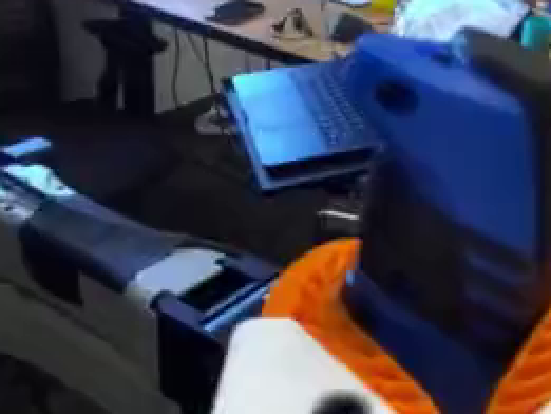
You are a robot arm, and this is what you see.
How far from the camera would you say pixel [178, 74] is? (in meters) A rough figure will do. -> 3.1 m.
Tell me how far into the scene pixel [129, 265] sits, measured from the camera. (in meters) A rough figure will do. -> 0.4 m.
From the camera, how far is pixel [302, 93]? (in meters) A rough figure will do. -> 1.2 m.
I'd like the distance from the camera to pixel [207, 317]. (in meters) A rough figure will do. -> 0.4 m.
